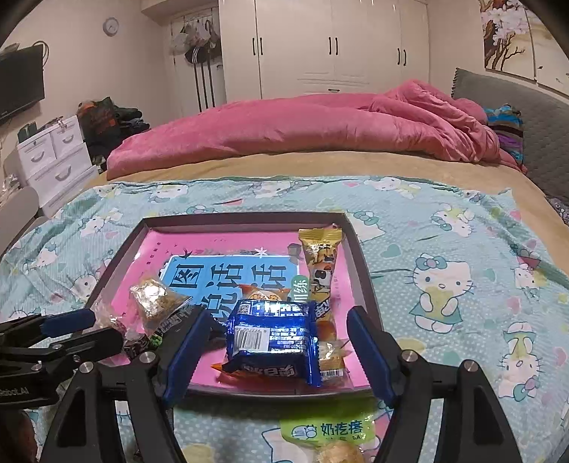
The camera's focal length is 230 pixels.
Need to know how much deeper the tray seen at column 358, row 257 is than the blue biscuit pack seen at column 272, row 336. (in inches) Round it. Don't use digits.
Four inches.
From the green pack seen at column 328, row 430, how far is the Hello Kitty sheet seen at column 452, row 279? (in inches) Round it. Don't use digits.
Nine inches.
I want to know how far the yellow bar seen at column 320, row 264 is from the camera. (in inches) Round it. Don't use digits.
Eight inches.
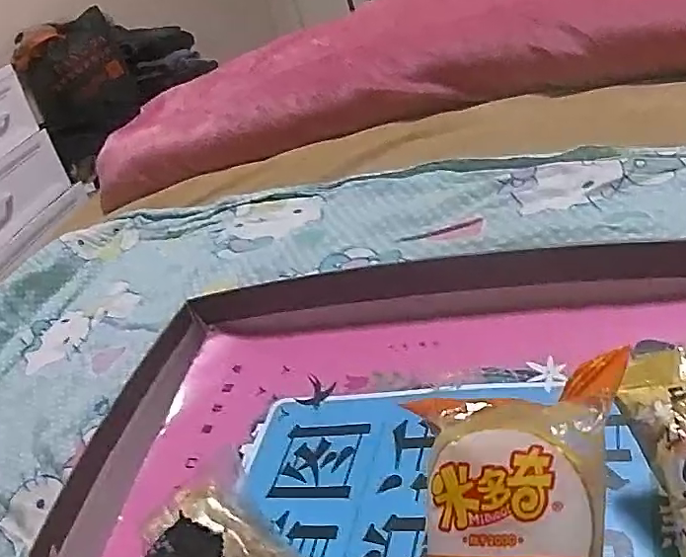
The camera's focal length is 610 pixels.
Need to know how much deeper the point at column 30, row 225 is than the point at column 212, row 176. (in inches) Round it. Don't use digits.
Thirty-two inches.
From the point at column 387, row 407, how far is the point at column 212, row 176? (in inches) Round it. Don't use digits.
Seventeen inches.
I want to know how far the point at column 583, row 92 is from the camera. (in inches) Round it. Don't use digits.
Twenty inches.
